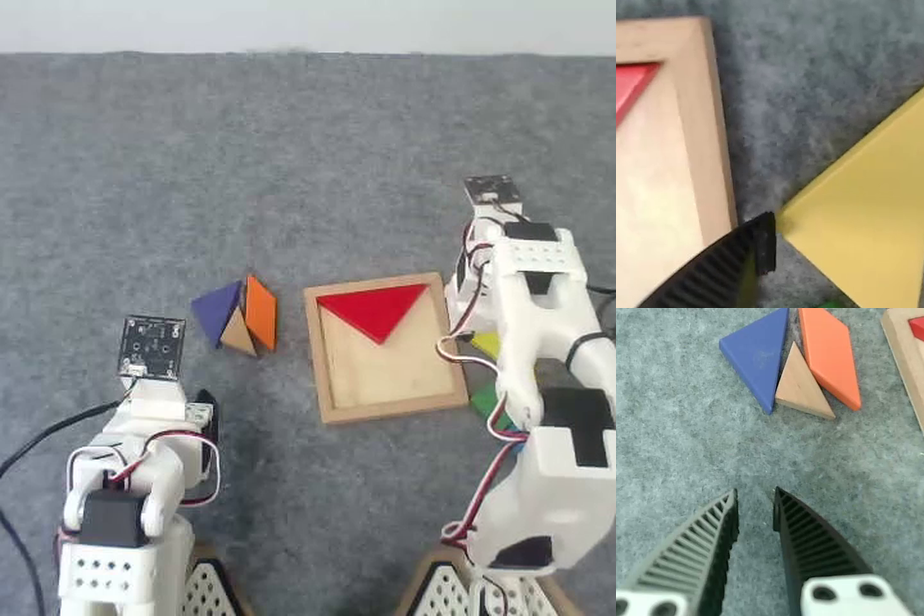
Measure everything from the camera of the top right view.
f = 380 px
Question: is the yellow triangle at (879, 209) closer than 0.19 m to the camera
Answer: yes

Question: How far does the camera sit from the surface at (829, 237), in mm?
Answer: Roughly 118 mm.

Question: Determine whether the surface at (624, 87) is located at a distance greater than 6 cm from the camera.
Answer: yes

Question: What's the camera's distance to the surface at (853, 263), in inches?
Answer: Estimated at 4.7 in.

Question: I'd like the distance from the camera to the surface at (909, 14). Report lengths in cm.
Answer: The camera is 10.0 cm from the surface at (909, 14).

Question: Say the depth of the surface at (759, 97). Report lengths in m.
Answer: The camera is 0.112 m from the surface at (759, 97).

